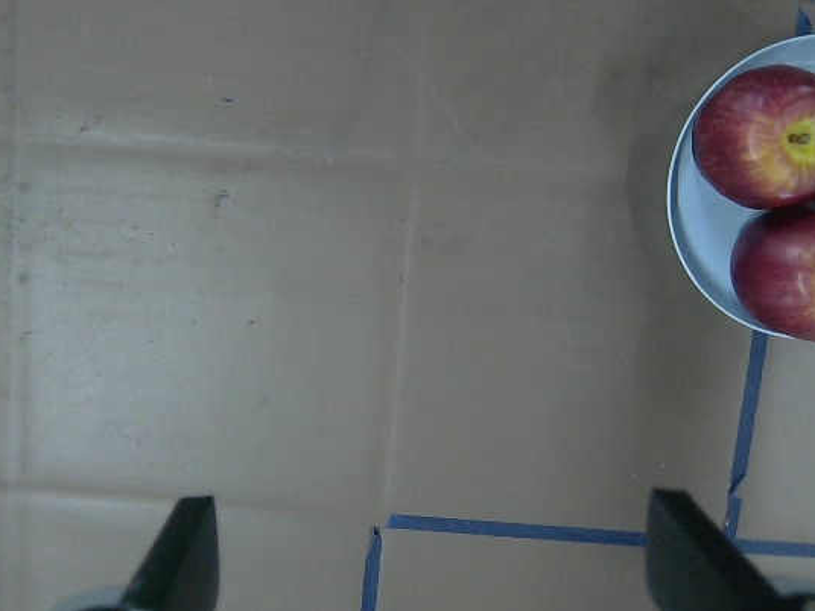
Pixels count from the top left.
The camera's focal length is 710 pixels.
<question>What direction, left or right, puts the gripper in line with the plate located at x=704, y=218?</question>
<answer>right</answer>
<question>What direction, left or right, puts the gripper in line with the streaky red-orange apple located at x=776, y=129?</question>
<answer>right</answer>
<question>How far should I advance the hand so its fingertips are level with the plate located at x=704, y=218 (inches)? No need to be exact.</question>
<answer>approximately 11in</answer>
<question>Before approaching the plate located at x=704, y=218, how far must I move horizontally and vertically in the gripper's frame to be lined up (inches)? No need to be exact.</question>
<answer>7in to the right, then 2in up</answer>
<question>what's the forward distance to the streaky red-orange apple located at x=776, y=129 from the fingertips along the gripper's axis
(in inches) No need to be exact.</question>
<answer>approximately 9in</answer>
